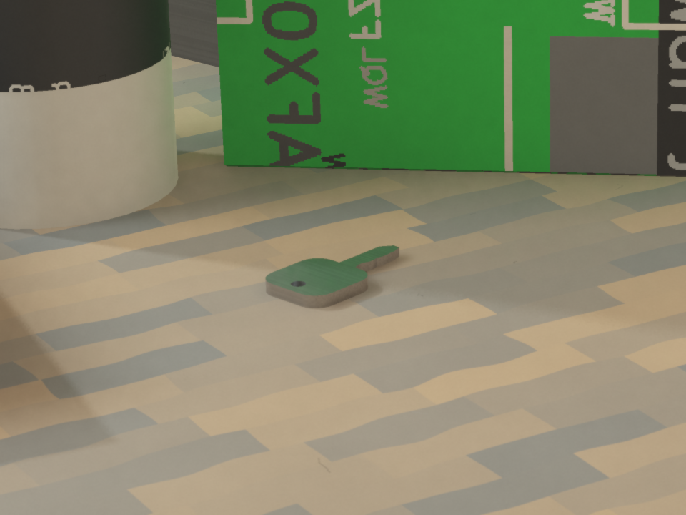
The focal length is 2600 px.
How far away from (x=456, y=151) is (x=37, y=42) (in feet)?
0.42

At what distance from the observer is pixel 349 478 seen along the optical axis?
573mm

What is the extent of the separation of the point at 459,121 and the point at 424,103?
1.1cm

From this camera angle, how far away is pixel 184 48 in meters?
0.88

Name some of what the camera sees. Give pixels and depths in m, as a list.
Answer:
- key [326, 278]: 0.675 m

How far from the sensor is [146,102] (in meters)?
0.73

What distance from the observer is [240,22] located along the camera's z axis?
2.474ft

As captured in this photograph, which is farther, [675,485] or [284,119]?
[284,119]

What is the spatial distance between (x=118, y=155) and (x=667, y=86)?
0.16m

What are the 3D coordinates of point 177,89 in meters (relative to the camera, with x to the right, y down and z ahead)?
(-0.054, -0.054, 0.844)

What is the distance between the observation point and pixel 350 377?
0.62 metres

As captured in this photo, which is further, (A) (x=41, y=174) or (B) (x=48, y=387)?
(A) (x=41, y=174)

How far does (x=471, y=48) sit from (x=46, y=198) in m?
0.13

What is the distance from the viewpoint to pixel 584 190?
0.74 metres

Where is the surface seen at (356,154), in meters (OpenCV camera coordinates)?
(0.004, -0.030, 0.763)

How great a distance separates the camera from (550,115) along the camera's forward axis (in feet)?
2.46

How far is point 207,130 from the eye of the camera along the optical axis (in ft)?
2.64

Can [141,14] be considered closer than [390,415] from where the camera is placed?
No
